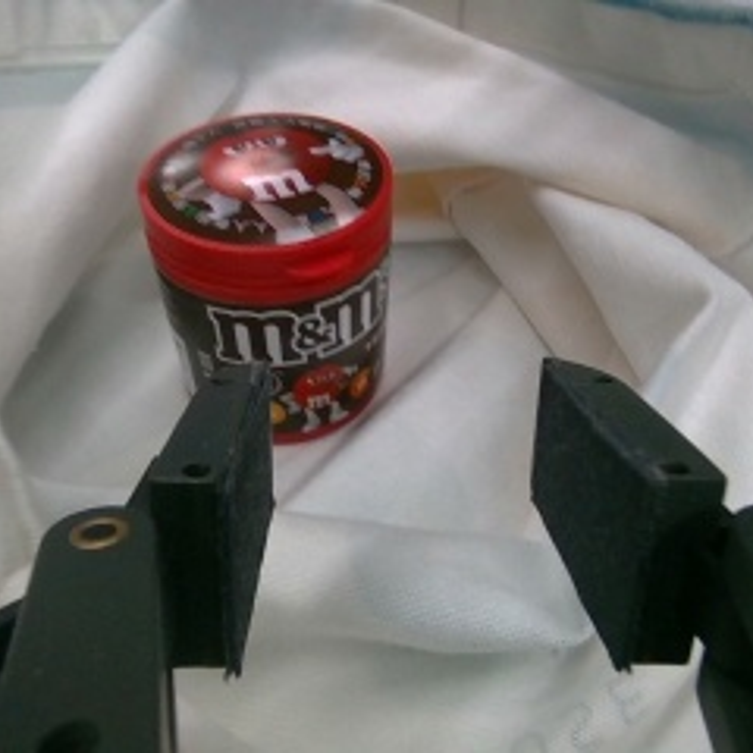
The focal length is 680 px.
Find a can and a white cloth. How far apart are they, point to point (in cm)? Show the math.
Can: pixel (265, 196), depth ~ 16.0 cm
White cloth: pixel (657, 227), depth ~ 19.5 cm
Difference in the image plane ~ 10.9 cm
Depth difference = 19.5 - 16.0 = 3.5 cm
Total distance = sqrt(difference in the image plane**2 + depth difference**2) = sqrt(10.9**2 + 3.5**2) = 11.4 cm
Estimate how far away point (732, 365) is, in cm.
16.4
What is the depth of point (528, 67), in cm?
21.4
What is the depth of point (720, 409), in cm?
15.7
